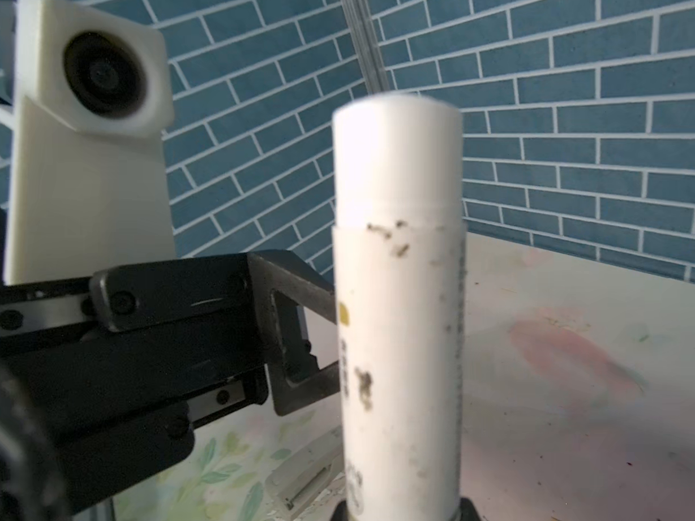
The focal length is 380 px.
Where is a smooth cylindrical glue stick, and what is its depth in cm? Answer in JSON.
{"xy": [399, 236], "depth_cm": 6.2}
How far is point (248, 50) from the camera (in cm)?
63.2
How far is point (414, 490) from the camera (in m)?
0.071
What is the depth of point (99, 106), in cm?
12.0
